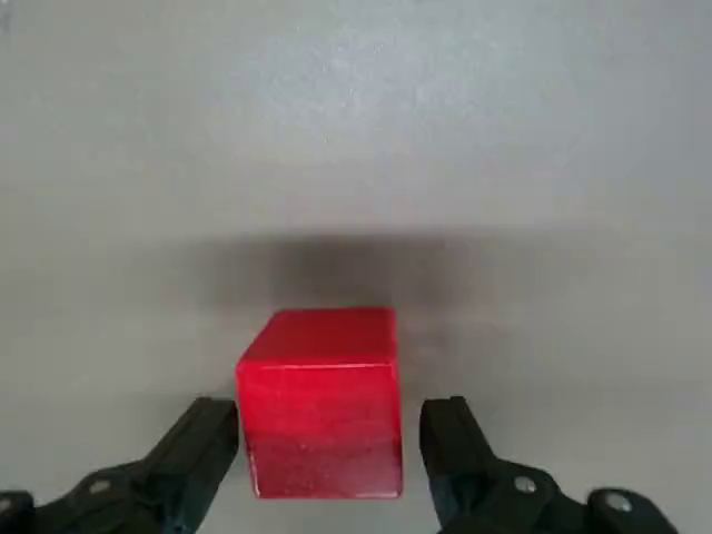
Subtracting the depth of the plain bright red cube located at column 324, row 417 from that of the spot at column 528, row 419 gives six centimetres.
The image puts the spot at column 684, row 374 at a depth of seventeen centimetres.
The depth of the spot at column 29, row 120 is sixteen centimetres.
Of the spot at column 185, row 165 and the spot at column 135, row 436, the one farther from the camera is the spot at column 135, row 436.
